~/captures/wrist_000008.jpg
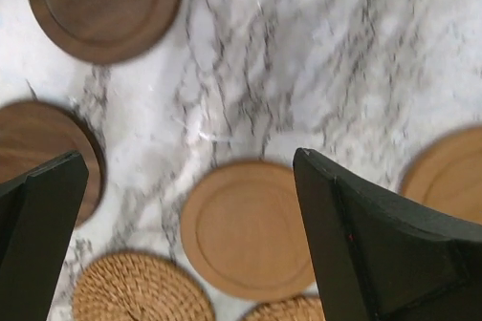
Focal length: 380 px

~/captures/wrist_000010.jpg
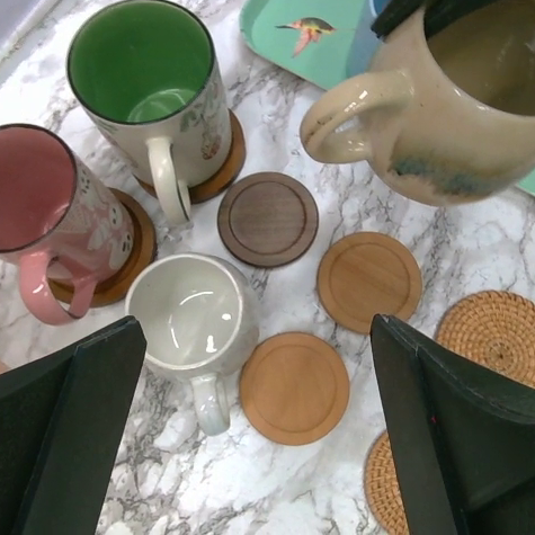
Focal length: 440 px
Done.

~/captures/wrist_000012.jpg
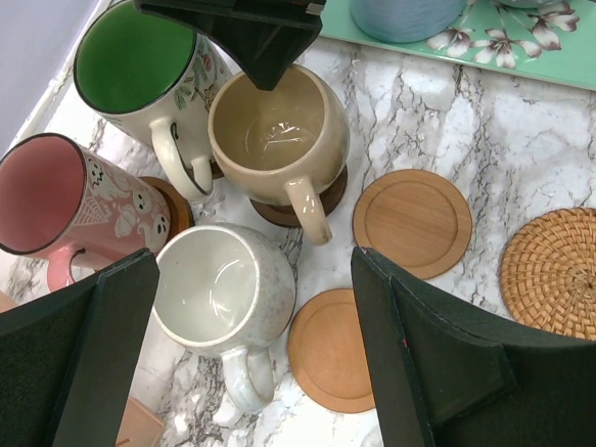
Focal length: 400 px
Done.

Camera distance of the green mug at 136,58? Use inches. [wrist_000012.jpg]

The green mug at 136,58 has a depth from the camera of 13.4 in.

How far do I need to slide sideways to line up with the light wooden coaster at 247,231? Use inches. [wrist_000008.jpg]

The side-to-side move that centers the gripper on the light wooden coaster at 247,231 is 1.2 in right.

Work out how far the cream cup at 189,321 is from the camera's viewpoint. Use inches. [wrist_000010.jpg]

Relative to the camera, the cream cup at 189,321 sits at a depth of 14.3 in.

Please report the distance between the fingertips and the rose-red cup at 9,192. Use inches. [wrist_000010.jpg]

Distance from the claw tips to the rose-red cup at 9,192 is estimated at 9.9 in.

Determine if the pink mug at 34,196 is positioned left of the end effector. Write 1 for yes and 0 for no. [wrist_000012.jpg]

1

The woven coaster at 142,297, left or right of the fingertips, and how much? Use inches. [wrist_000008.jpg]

Compared with the fingertips, the woven coaster at 142,297 sits off to the side by 1.4 in left.

